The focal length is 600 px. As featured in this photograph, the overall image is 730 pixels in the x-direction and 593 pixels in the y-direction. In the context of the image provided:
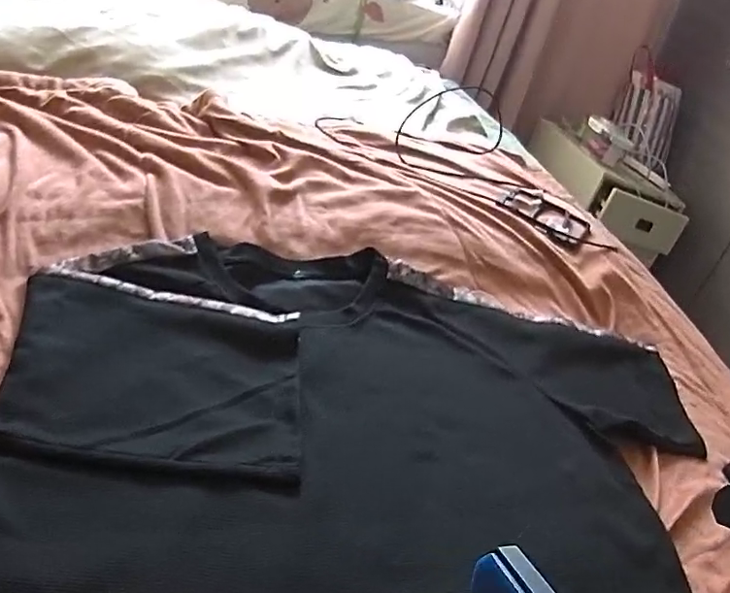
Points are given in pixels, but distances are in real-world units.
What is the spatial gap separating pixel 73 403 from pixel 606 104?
1.958 meters

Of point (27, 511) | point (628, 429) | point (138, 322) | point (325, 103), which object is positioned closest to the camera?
point (27, 511)

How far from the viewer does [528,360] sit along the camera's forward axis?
2.150 ft

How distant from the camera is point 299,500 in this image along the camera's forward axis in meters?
0.395

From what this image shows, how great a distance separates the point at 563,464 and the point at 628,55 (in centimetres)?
173.8

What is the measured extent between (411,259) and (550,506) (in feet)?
1.137

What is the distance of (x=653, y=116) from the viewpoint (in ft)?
5.733

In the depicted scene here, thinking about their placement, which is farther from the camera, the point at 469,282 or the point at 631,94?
the point at 631,94

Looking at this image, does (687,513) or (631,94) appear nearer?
(687,513)

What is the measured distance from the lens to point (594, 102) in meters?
1.846

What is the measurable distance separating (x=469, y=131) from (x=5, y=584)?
119.1 cm

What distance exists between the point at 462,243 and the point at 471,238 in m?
0.021

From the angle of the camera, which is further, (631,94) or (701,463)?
(631,94)

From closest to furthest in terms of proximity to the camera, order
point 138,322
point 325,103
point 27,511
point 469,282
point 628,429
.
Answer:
point 27,511, point 138,322, point 628,429, point 469,282, point 325,103

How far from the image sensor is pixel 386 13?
1.641 m

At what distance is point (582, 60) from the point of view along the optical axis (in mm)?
1745

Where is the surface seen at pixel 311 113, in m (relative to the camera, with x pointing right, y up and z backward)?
(-0.082, 0.321, -1.007)

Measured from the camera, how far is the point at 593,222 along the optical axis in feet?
3.217

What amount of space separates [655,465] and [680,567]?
14.2 cm

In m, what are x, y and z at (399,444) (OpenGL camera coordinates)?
(0.031, -0.121, -0.481)

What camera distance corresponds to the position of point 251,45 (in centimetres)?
111.5

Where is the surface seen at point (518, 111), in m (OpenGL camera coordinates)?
(0.508, 0.587, -1.796)

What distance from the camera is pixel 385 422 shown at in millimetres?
497
